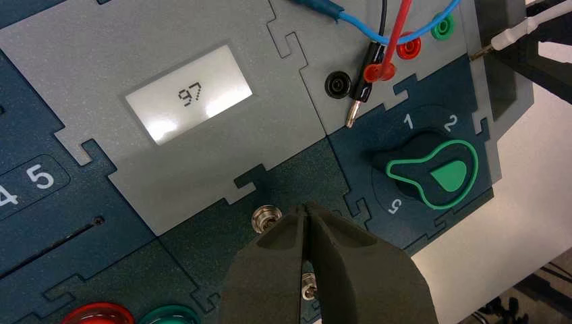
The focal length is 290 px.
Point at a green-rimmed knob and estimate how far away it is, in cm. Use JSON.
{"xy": [432, 167], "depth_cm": 16.1}
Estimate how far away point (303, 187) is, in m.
0.162
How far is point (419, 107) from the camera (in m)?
0.172
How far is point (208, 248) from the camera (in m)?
0.153
